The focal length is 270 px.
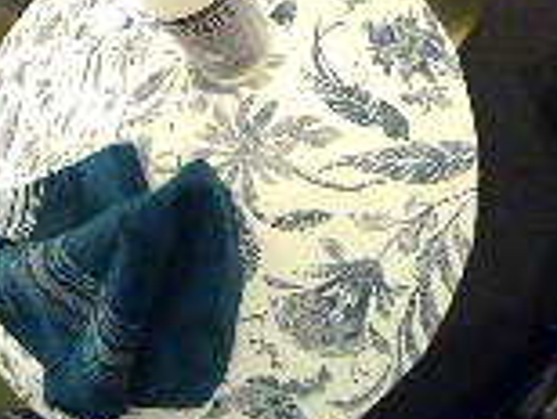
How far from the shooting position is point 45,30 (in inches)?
12.67

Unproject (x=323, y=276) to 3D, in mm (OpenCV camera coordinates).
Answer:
(35, 53, 228)

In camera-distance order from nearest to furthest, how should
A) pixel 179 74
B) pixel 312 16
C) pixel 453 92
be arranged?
pixel 453 92 < pixel 312 16 < pixel 179 74

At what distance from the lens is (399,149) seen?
0.709ft

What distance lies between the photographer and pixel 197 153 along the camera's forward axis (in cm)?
24.9

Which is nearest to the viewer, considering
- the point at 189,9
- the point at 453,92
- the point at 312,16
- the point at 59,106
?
the point at 189,9

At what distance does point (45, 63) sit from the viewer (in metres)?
0.311

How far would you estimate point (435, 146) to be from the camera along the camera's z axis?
0.211 meters

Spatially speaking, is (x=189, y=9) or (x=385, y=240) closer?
(x=189, y=9)

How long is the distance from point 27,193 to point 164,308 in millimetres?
270

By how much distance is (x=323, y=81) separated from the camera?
22.7 cm

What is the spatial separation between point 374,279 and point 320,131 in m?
0.126

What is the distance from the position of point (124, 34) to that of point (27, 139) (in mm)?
237

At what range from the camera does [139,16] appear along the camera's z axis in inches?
10.67

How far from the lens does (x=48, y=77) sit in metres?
0.305

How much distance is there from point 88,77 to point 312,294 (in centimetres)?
37.2

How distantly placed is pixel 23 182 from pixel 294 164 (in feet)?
1.261

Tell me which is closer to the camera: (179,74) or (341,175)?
(341,175)

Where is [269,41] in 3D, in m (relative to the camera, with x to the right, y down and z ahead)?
(-0.003, -0.150, 0.218)

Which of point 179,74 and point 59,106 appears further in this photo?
point 59,106

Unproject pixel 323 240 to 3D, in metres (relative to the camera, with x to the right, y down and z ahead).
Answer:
(0.035, 0.025, 0.228)

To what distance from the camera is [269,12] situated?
0.236 metres

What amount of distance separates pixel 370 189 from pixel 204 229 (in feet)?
0.446
